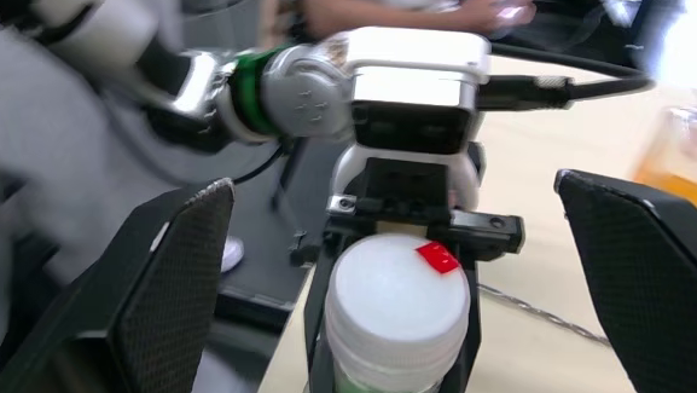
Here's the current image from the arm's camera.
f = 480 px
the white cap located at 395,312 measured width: 4 centimeters
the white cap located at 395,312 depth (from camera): 12 centimeters
